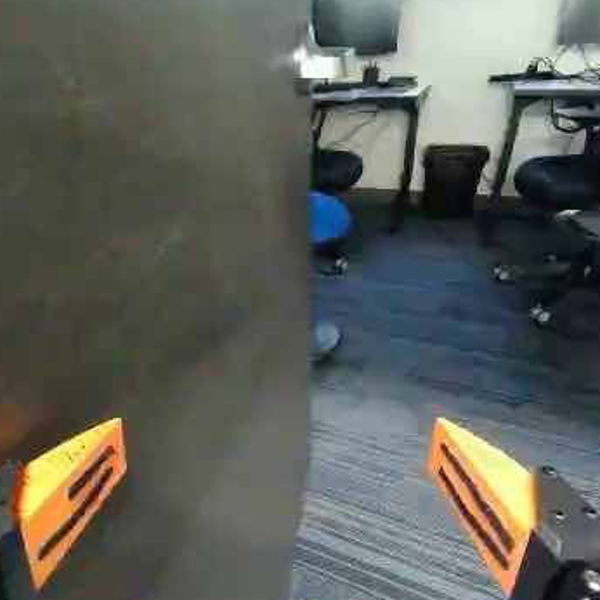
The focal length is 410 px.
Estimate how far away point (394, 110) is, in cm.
266.7
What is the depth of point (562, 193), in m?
1.489
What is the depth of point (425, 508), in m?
1.090
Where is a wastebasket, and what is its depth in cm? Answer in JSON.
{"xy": [453, 165], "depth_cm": 250.4}
